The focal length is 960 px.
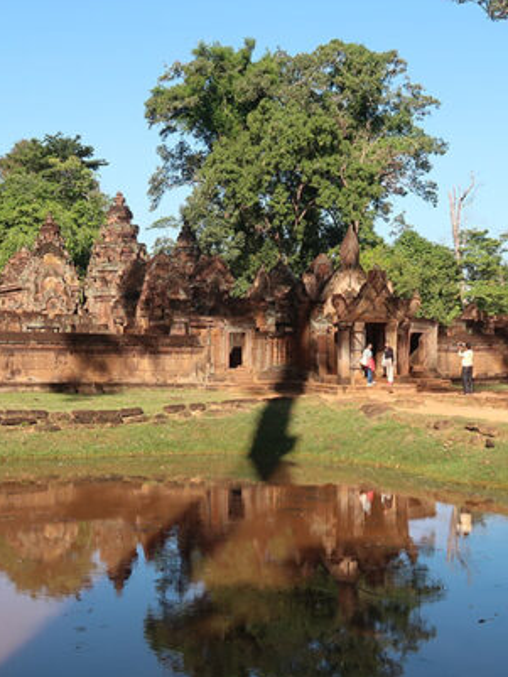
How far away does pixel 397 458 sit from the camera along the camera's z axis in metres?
17.4

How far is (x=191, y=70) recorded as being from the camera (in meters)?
53.1

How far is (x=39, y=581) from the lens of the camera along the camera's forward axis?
10300 mm

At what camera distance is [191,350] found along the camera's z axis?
2676cm

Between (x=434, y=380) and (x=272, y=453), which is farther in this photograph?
(x=434, y=380)

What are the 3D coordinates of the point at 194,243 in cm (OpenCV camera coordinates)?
(-241, -385, 3904)

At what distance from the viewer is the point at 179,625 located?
29.0 feet

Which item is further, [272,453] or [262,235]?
[262,235]

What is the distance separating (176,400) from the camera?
2255cm

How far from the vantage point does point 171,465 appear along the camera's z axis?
1753 centimetres

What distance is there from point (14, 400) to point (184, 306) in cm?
1149

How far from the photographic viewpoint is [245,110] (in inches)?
2092

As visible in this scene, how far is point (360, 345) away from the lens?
79.6 ft

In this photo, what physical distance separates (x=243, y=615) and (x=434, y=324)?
19025 millimetres

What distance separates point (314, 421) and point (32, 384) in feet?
27.1

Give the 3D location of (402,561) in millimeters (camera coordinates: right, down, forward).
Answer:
(1754, 2633, 11273)

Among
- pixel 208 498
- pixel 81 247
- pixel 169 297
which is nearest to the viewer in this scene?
pixel 208 498

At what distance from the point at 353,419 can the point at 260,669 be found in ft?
40.3

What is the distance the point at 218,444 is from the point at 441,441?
442 centimetres

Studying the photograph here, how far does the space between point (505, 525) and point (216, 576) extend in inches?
173

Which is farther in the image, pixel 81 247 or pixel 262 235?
pixel 81 247

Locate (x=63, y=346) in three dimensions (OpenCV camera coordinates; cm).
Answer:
(-499, 22, 2487)

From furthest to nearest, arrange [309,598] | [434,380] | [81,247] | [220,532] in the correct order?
[81,247]
[434,380]
[220,532]
[309,598]
